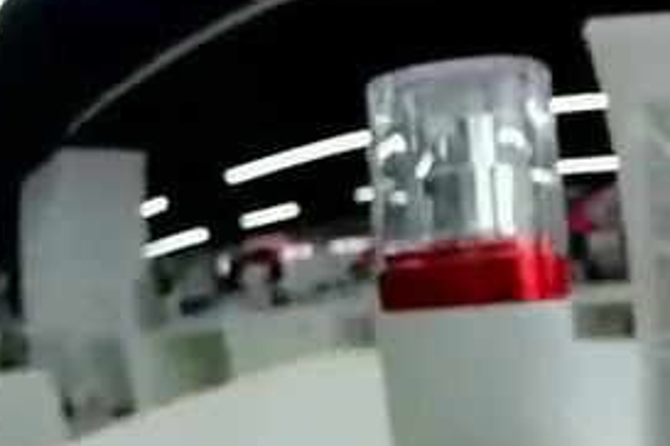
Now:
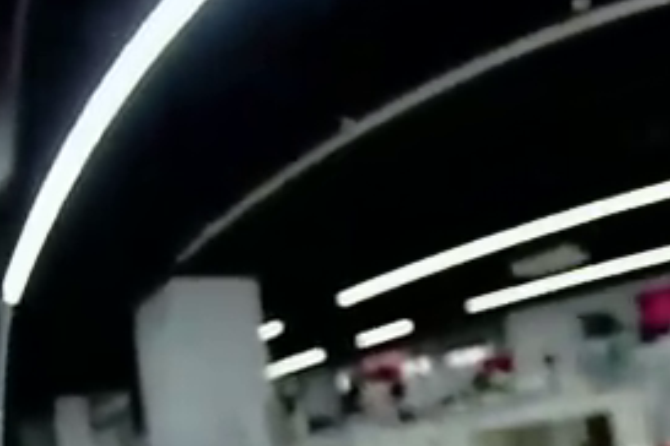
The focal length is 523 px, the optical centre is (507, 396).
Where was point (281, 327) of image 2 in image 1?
[165, 203]
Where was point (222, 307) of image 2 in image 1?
[107, 181]
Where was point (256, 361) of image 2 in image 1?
[136, 238]
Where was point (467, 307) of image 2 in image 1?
[356, 196]
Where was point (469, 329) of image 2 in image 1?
[355, 218]
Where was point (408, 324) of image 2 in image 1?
[294, 208]
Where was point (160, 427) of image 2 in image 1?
[35, 306]
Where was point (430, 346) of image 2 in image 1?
[314, 232]
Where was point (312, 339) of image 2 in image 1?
[196, 218]
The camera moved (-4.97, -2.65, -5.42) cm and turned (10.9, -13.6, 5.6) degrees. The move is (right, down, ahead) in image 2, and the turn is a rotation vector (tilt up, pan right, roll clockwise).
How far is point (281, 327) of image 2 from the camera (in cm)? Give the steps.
Match in image 1: (165, 203)
Lens distortion: too large to triangulate
Estimated depth ≈ 528.0 cm
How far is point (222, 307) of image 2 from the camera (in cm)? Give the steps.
Match in image 1: (107, 181)
Lens distortion: too large to triangulate
Estimated depth ≈ 448.2 cm
